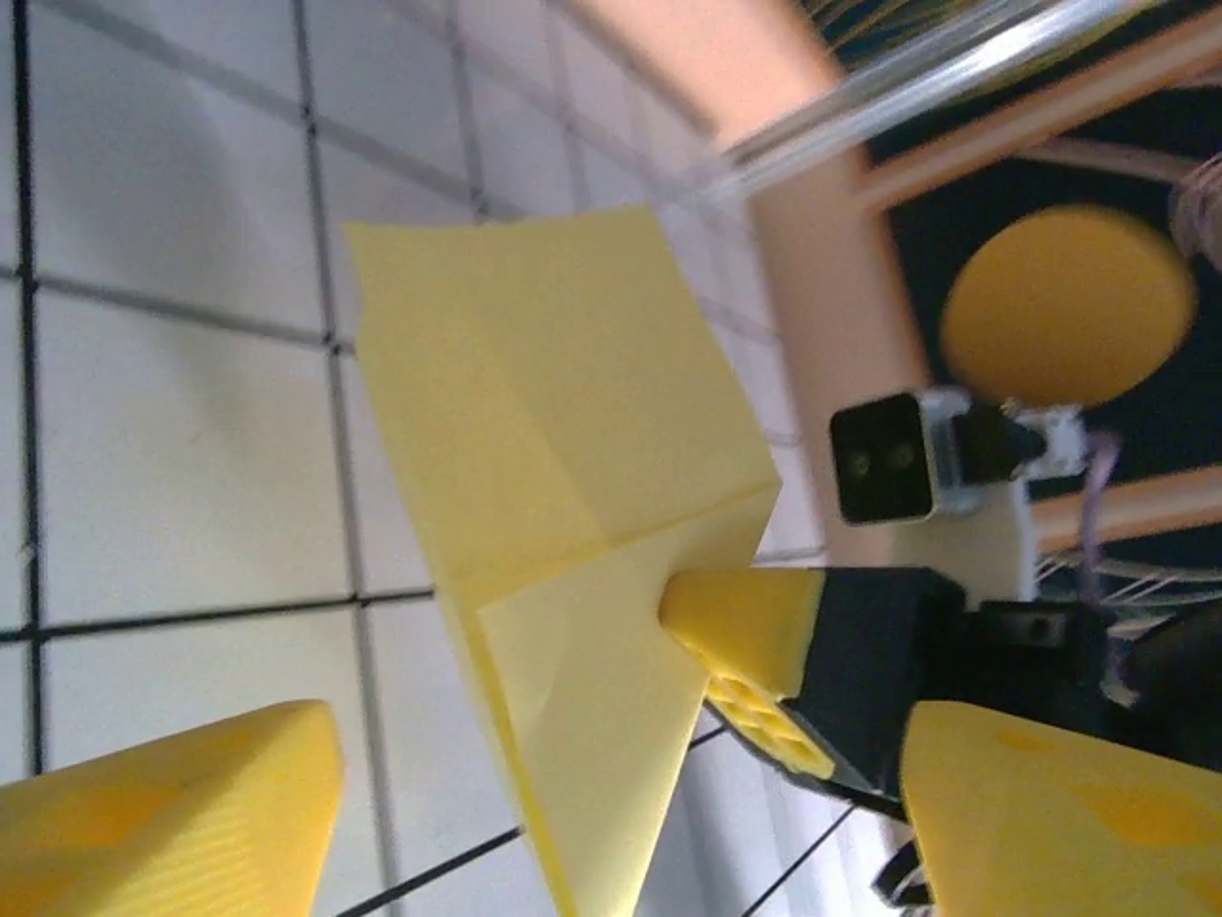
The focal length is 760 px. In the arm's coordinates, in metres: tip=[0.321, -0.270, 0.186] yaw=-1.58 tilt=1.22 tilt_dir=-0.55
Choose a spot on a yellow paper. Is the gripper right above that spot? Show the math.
Yellow paper: pixel (579, 449)
Where the gripper would land: (33, 792)
Offset right in the picture: about 0.056 m
Offset up in the picture: about 0.081 m
Picture right, in the arm's axes = (cos(yaw), sin(yaw)) = (cos(-1.58), sin(-1.58)) = (-0.009, -1.000)
Picture up, in the arm's axes = (-sin(yaw), cos(yaw)) = (1.000, -0.009)
Move = offset right * picture right + offset up * picture up = 0.056 * (-0.009, -1.000) + 0.081 * (1.000, -0.009) = (0.080, -0.057) m
New position = tip + move = (0.321, -0.270) + (0.080, -0.057) = (0.401, -0.327) m
Length of the move = sqrt(0.080^2 + (-0.057)^2) = 0.098 m
Lined up (within 0.02 m)? 0.098 >= 0.02, so no
